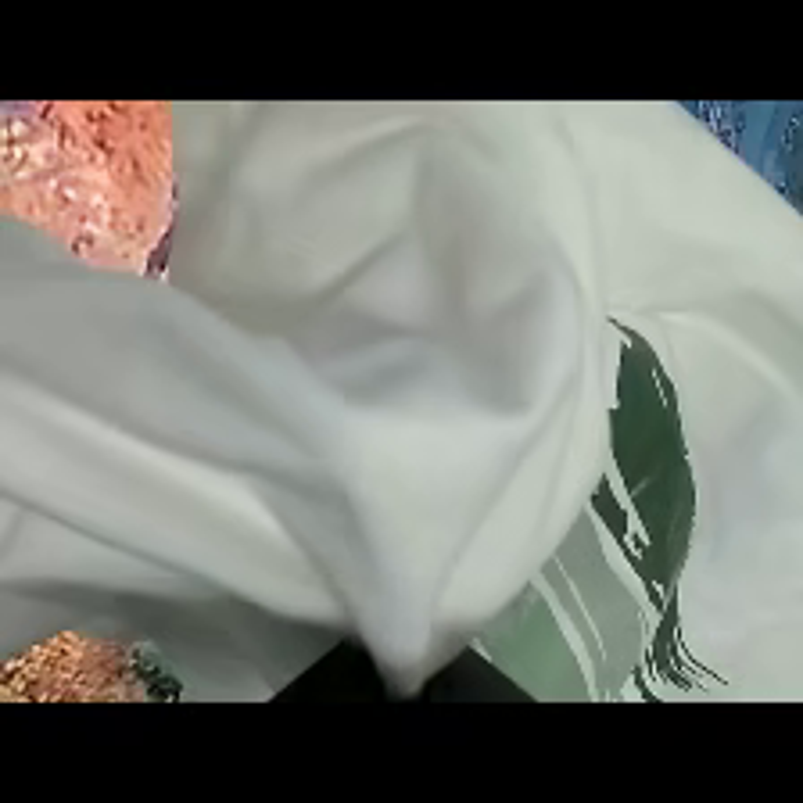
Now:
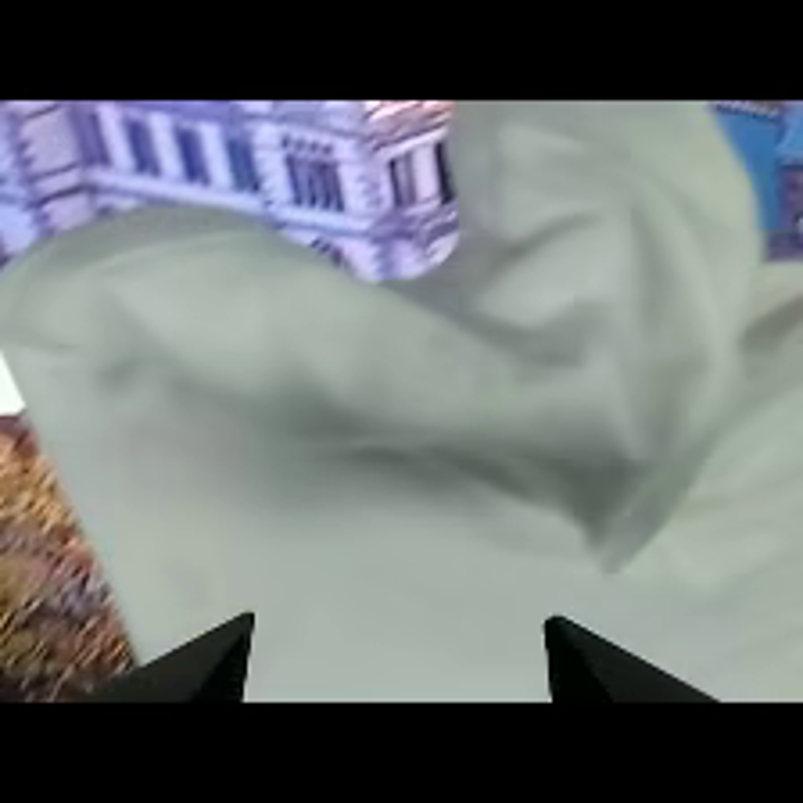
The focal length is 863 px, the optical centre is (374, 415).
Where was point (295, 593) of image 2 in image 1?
out of view
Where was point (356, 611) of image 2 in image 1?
out of view
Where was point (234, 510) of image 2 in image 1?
out of view
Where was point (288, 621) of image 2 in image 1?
out of view
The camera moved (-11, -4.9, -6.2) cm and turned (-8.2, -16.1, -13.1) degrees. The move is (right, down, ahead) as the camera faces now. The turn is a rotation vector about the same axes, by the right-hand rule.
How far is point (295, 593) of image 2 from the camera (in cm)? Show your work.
Same point in image 1: out of view, so can't triangulate
Depth by eye ≈ 29.7 cm
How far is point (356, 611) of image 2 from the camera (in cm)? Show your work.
Same point in image 1: out of view, so can't triangulate
Depth by eye ≈ 30.5 cm
